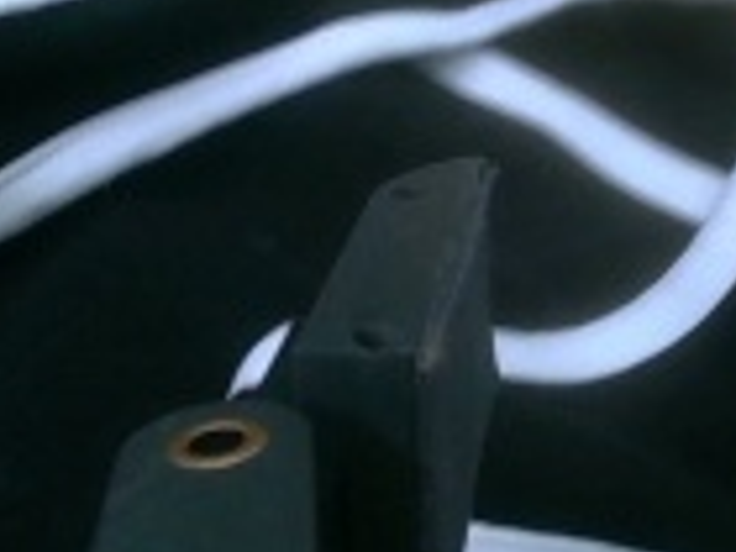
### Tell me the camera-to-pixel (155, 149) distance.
21.9cm

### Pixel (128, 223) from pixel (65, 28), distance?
4.3cm

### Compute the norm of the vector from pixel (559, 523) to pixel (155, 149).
10.4cm

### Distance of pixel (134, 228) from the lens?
21.2cm

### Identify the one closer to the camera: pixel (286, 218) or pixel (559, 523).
pixel (559, 523)

